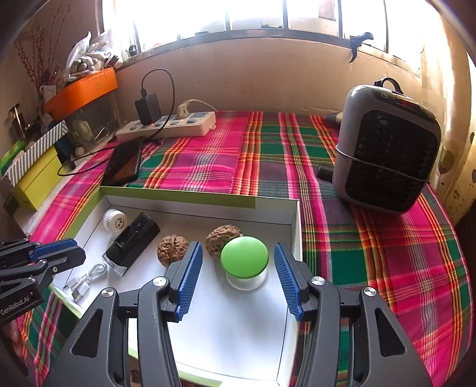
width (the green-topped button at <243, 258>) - 3.3 cm.
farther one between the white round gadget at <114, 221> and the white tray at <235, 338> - The white round gadget.
